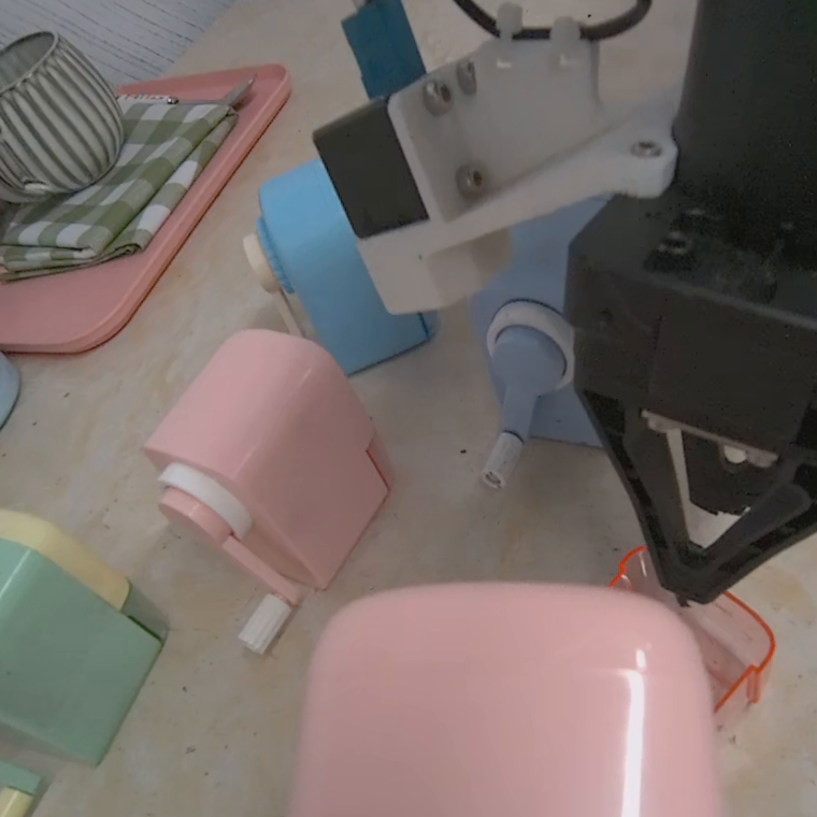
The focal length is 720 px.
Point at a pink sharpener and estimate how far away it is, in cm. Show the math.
Location: (269, 458)
Endpoints: (179, 399), (347, 556)
Span in the image = √((347 − 179)² + (556 − 399)²) = 230 px
True span ≈ 8.3 cm
Distance from the camera = focal length × true span / span in the image = 720 × 8.3 / 230 = 26.0 cm
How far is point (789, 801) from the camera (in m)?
0.21
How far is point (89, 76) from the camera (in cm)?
50.5
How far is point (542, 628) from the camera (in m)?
0.09
